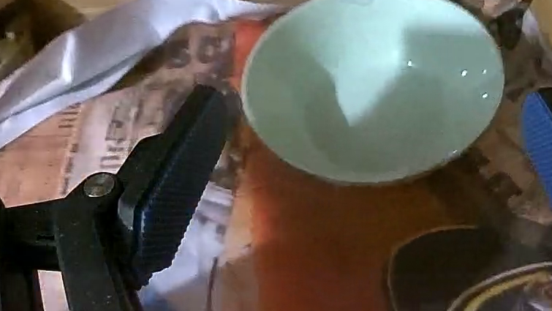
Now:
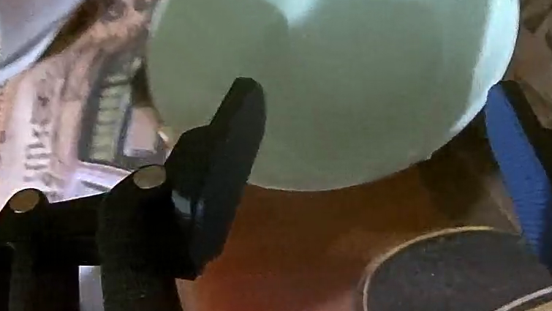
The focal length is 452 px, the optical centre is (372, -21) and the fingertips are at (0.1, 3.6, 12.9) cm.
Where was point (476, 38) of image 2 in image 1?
[470, 101]
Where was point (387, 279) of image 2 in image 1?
[404, 258]
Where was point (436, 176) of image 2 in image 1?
[443, 190]
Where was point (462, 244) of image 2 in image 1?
[461, 237]
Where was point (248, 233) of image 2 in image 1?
[303, 222]
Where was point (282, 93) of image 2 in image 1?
[332, 130]
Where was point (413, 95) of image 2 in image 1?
[428, 136]
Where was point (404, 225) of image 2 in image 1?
[418, 222]
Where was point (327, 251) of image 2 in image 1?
[360, 237]
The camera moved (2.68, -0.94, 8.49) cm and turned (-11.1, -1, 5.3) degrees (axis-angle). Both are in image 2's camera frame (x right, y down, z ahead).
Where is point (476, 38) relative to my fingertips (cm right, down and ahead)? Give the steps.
Same point in image 1: (470, 101)
Lens distortion: too large to triangulate
Estimated depth ~ 18.2 cm
Right of the camera = (x - centre x) * depth / focal length = (476 - 372) * 18.2 / 452 = 4.2 cm
Down from the camera = (y - centre y) * depth / focal length = (38 - (-21)) * 18.2 / 452 = 2.4 cm
Offset = (right, down, depth) - fingertips = (4.2, 2.4, 18.2) - (0.1, 3.6, 12.9) = (4.1, -1.2, 5.3) cm
Is that point where the fingertips would close? no
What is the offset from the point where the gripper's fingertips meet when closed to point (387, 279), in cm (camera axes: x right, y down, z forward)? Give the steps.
Same point in image 1: (404, 258)
Lens distortion: large, but it mostly cancels out here
Corrected for the turn = (404, 258) rotated by (11.1, 1, -5.3) degrees = (428, 145)
Disparity in y = 145 - 279 = -134 px
Pixels from centre = 145 - (-21) = 166 px
Depth = (focal length * move down - pixels from centre * move ahead) / disparity = (452 * (-0.94) - 166 * 8.49) / (-134) = (-424.88 - 1409.34) / (-134) = -1834.22 / (-134) = 13.7 cm
Right of the camera ~ 0.5 cm
Down from the camera ~ 10.8 cm
Offset = (right, down, depth) - fingertips = (0.5, 10.8, 13.7) - (0.1, 3.6, 12.9) = (0.4, 7.2, 0.8) cm
Is that point where the fingertips would close? no
